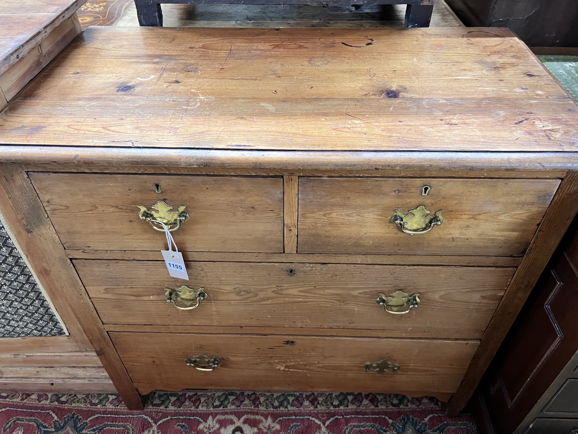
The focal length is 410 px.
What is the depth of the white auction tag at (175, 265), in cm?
82.0
